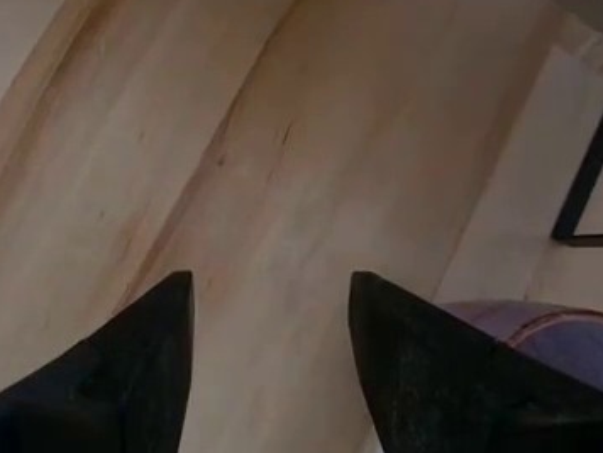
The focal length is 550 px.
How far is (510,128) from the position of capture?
0.315m

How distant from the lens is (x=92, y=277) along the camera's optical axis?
9.47 inches

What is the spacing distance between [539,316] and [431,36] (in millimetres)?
169

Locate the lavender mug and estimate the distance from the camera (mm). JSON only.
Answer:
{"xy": [566, 346], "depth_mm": 210}

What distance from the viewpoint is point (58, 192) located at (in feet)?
0.778

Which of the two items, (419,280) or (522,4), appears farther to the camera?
(522,4)

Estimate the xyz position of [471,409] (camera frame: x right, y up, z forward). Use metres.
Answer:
(0.020, -0.022, 0.068)

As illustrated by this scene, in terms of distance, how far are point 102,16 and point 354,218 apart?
0.157m

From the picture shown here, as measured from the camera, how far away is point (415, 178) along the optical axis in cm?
29.5

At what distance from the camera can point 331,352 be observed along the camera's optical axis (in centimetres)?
27.6

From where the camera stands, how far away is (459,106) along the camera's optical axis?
1.001 feet

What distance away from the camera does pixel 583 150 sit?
0.329 m

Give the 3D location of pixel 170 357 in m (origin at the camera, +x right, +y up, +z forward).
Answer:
(-0.019, -0.019, 0.079)

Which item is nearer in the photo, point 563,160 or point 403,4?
point 403,4

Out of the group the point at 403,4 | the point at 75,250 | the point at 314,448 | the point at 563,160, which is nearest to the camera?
the point at 75,250

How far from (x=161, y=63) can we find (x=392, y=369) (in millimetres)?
209

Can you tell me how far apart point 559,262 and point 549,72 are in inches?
4.19

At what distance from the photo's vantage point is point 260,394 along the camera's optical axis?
263 millimetres
